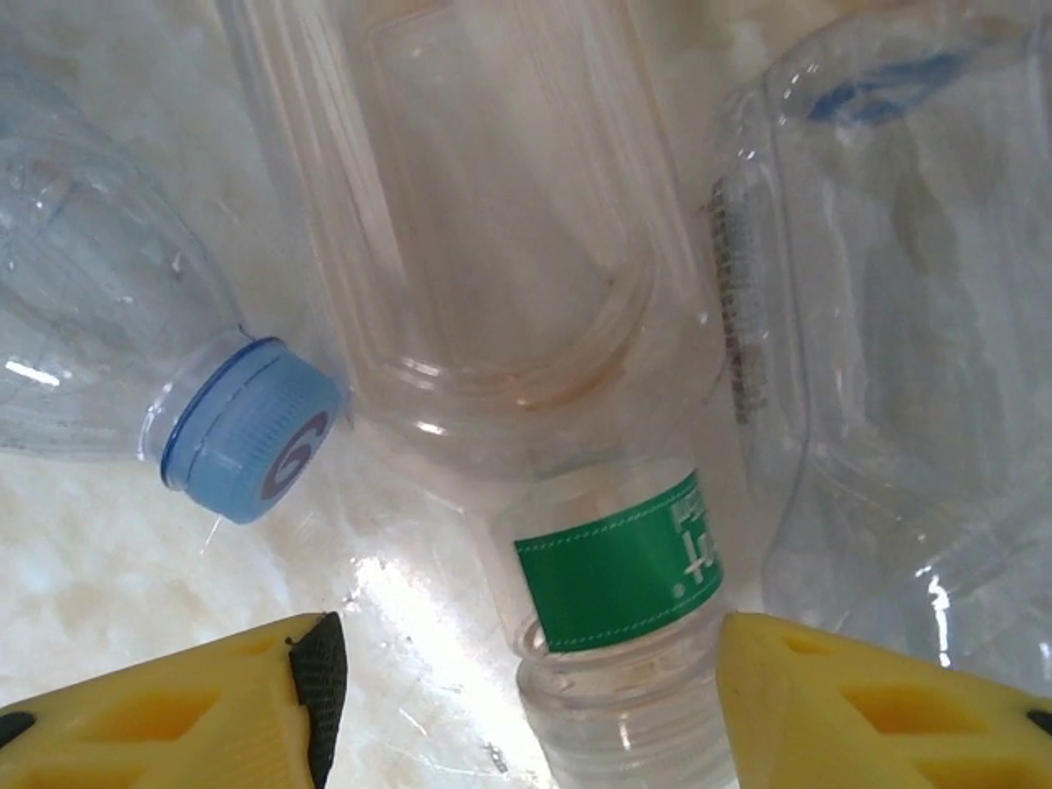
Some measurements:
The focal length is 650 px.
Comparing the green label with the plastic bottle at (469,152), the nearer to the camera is the green label.
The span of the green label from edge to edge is 1.8 cm.
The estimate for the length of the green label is 2.9 cm.
